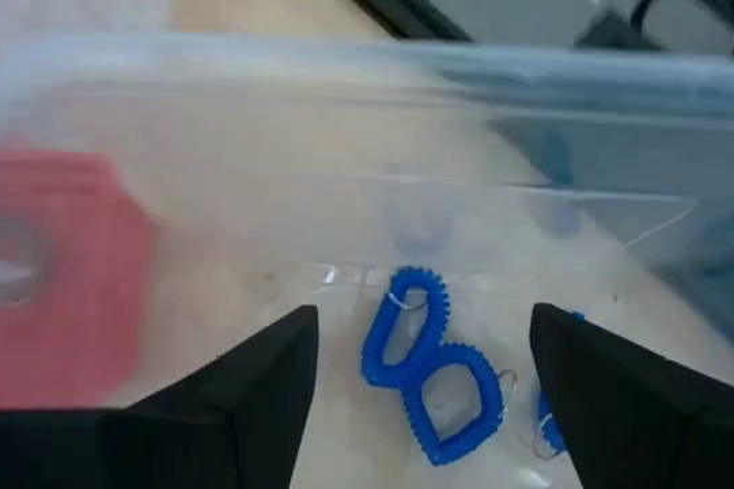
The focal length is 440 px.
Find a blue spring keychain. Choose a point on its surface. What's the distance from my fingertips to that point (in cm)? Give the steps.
Where the fingertips would meet: at (422, 322), depth: about 10.9 cm
Blue spring keychain: at (430, 355), depth: about 22.2 cm
Ahead = object depth - fingertip depth = 22.2 - 10.9 = 11.3 cm
Right of the fingertips: about 1.5 cm
Down from the fingertips: about 3.6 cm
Total distance = sqrt(ahead^2 + right^2 + down^2) = sqrt(11.3^2 + 1.5^2 + 3.6^2) = 12.0 cm
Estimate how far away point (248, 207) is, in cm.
24.5
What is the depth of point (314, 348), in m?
0.102
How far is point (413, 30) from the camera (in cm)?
26.3
